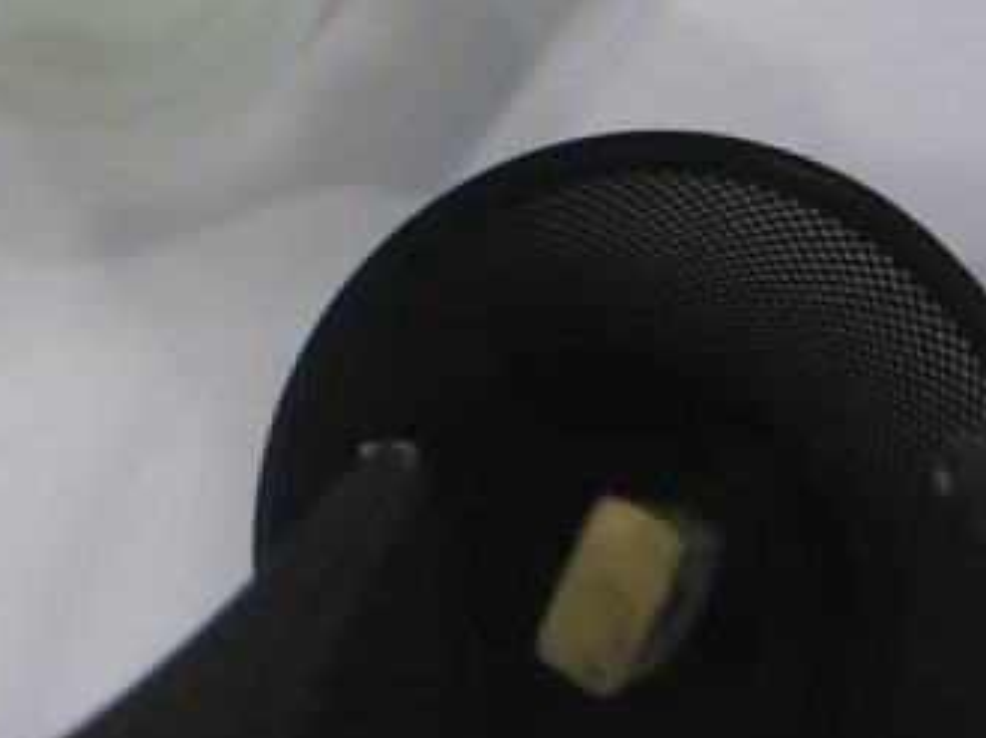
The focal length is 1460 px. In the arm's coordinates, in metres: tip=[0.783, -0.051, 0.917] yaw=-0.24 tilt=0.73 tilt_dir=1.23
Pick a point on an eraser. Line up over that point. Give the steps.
Eraser: at (614, 596)
Spot straight below the gripper: (597, 545)
Gap right in the picture ≈ 0.002 m
Gap up in the picture ≈ -0.008 m
Picture right, in the arm's axes = (cos(yaw), sin(yaw)) = (cos(-0.24), sin(-0.24)) = (0.971, -0.238)
Picture up, in the arm's axes = (-sin(yaw), cos(yaw)) = (0.238, 0.971)
Move = gap right * picture right + gap up * picture up = 0.002 * (0.971, -0.238) + (-0.008) * (0.238, 0.971) = (0.000, -0.008) m
New position = tip + move = (0.783, -0.051) + (0.000, -0.008) = (0.783, -0.059) m
Length of the move = sqrt(0.000^2 + (-0.008)^2) = 0.008 m
Lined up before the move (within 0.02 m)? 0.008 < 0.02, so yes
